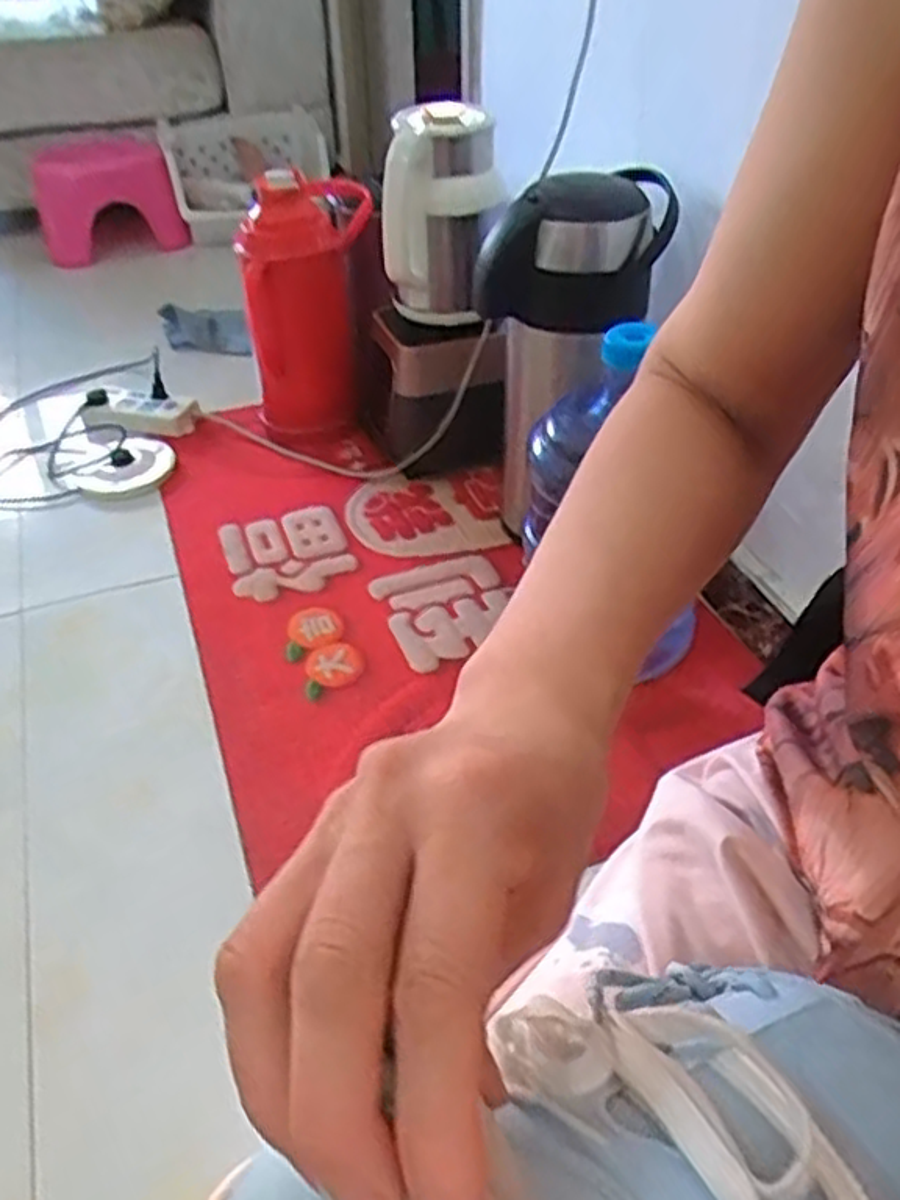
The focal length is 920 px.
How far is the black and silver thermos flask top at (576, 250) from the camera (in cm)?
101.1
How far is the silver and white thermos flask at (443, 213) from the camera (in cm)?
114.1
